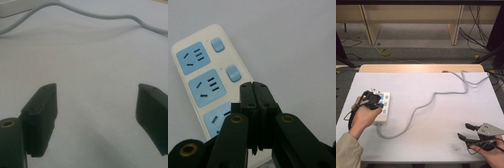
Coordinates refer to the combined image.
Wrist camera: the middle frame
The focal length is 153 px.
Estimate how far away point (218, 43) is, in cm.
17.8
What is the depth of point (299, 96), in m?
0.181
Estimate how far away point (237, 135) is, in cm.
6.1
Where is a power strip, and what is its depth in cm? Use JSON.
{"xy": [200, 80], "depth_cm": 16.8}
